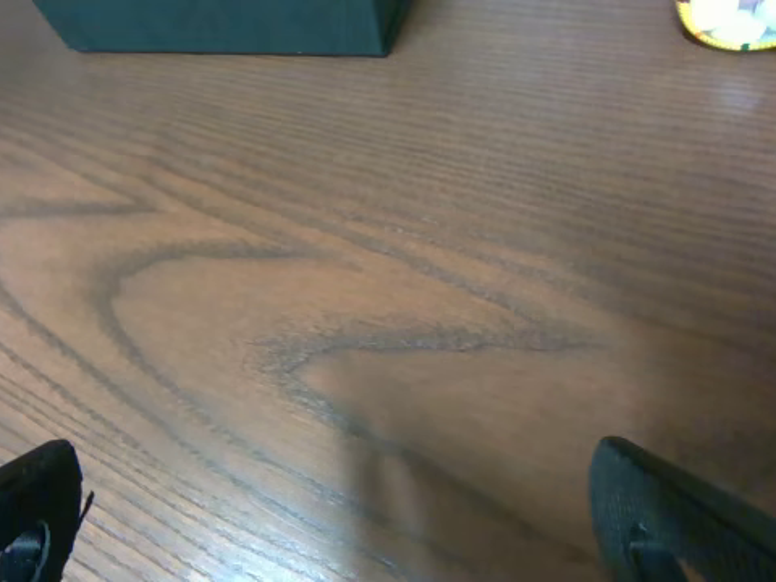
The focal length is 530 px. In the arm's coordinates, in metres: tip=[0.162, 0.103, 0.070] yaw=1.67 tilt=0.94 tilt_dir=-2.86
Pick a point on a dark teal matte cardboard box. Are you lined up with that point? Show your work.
Dark teal matte cardboard box: at (270, 26)
Where the gripper would land if lowered vertically: (391, 519)
Gap right in the picture ≈ -0.044 m
Gap up in the picture ≈ 0.217 m
Picture right, in the arm's axes = (cos(yaw), sin(yaw)) = (cos(1.67), sin(1.67)) = (-0.099, 0.995)
Picture up, in the arm's axes = (-sin(yaw), cos(yaw)) = (-0.995, -0.099)
Move = gap right × picture right + gap up × picture up = -0.044 × (-0.099, 0.995) + 0.217 × (-0.995, -0.099) = (-0.212, -0.065) m
Goal = tip + move = (0.162, 0.103) + (-0.212, -0.065) = (-0.050, 0.038) m
Distance to move = √((-0.212)² + (-0.065)²) = 0.222 m
Lined up (within 0.02 m)? 0.222 ≥ 0.02, so no
